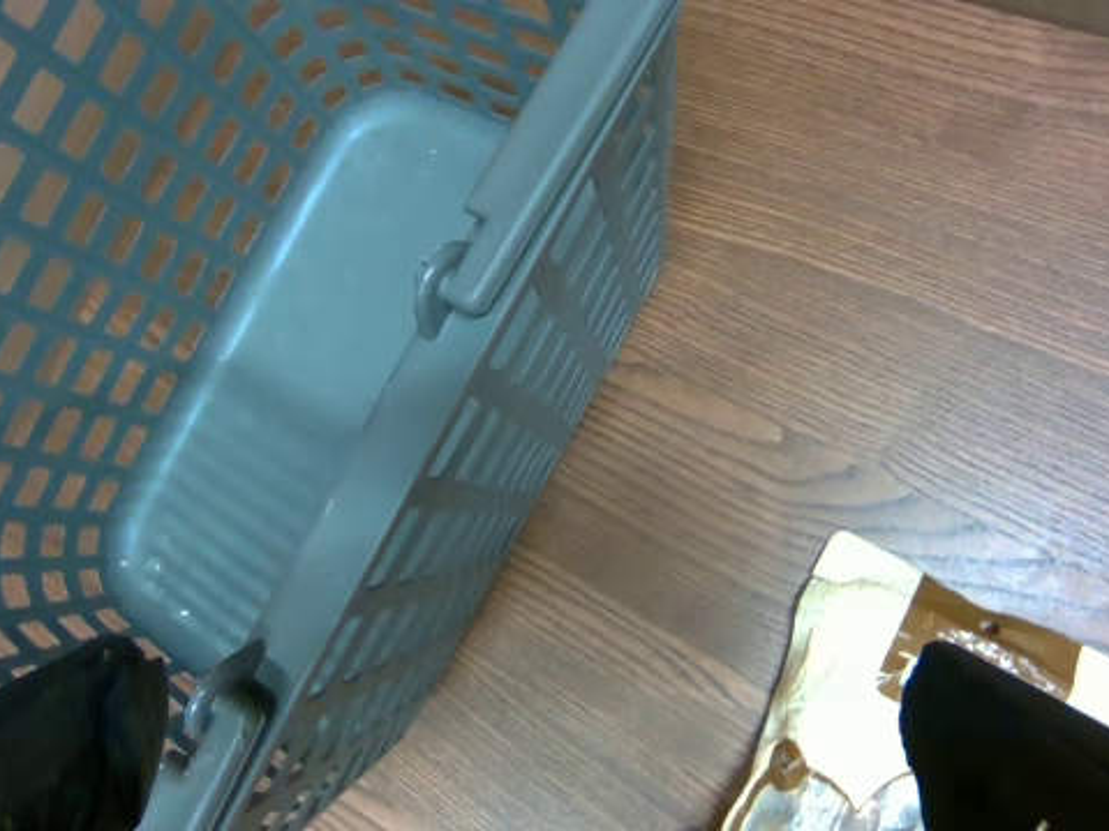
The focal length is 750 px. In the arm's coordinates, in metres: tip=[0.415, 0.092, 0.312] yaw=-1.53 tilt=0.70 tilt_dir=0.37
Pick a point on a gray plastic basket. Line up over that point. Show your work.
Gray plastic basket: pixel (216, 252)
Going straight down, the gripper lands at: (666, 599)
Offset right in the picture: about -0.248 m
Offset up in the picture: about 0.194 m
Picture right, in the arm's axes = (cos(yaw), sin(yaw)) = (cos(-1.53), sin(-1.53)) = (0.041, -0.999)
Picture up, in the arm's axes = (-sin(yaw), cos(yaw)) = (0.999, 0.041)
Move = offset right * picture right + offset up * picture up = -0.248 * (0.041, -0.999) + 0.194 * (0.999, 0.041) = (0.184, 0.256) m
New position = tip + move = (0.415, 0.092) + (0.184, 0.256) = (0.599, 0.348) m
Length of the move = sqrt(0.184^2 + 0.256^2) = 0.315 m
Lined up to begin with (within 0.02 m)? 0.315 >= 0.02, so no
